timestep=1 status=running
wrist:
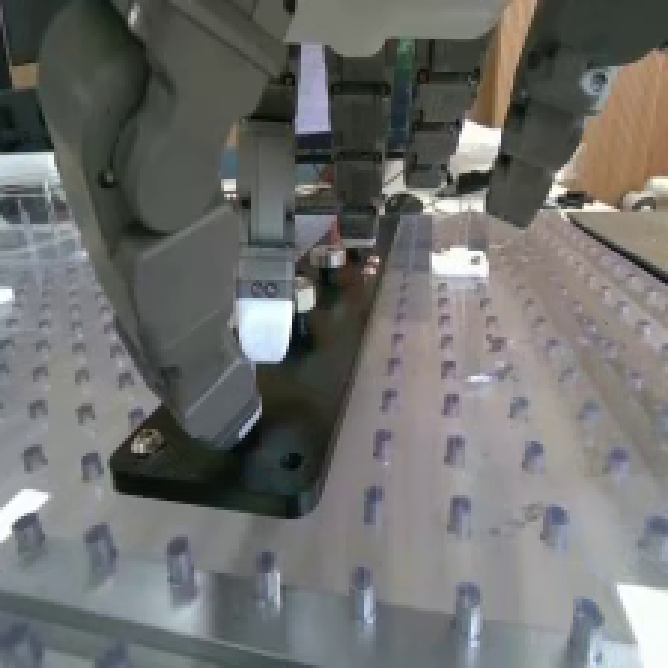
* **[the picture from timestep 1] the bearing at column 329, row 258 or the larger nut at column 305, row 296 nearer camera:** The larger nut.
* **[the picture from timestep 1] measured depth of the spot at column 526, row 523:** 11.1 cm.
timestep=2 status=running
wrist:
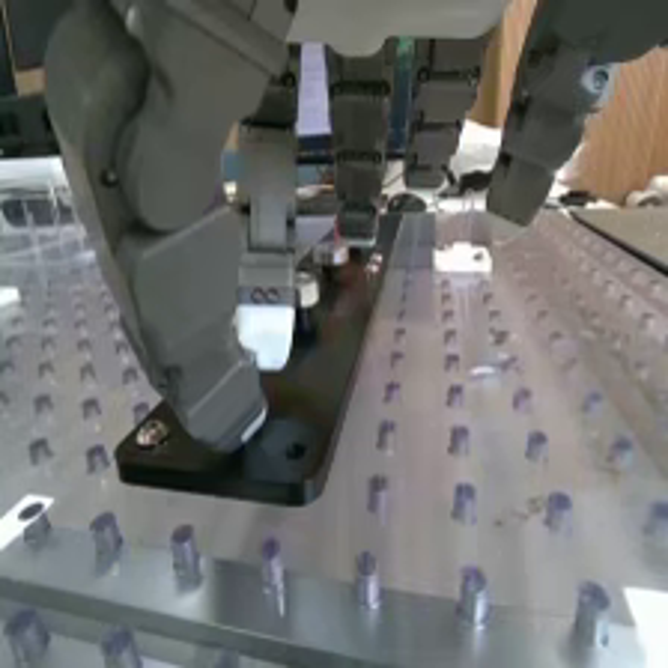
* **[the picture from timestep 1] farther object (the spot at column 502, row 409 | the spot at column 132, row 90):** The spot at column 502, row 409.
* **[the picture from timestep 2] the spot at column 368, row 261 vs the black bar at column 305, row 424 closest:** The black bar at column 305, row 424.
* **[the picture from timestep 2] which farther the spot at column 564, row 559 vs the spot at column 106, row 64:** The spot at column 564, row 559.
